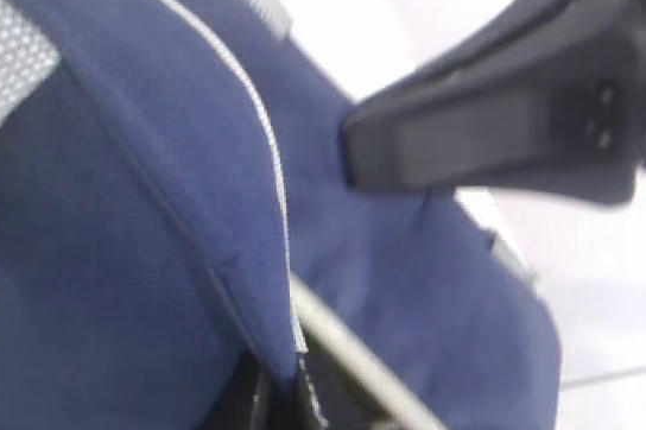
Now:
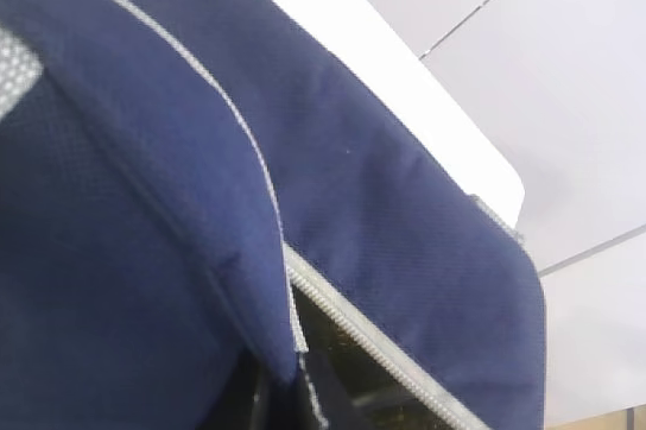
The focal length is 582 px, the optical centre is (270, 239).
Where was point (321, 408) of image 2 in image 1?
on the gripper
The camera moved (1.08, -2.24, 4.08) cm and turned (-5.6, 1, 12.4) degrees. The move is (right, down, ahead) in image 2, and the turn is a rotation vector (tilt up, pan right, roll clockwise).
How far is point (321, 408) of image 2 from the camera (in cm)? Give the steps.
In image 1: it moves with the camera, so can't triangulate
Estimated depth ≈ 9.8 cm
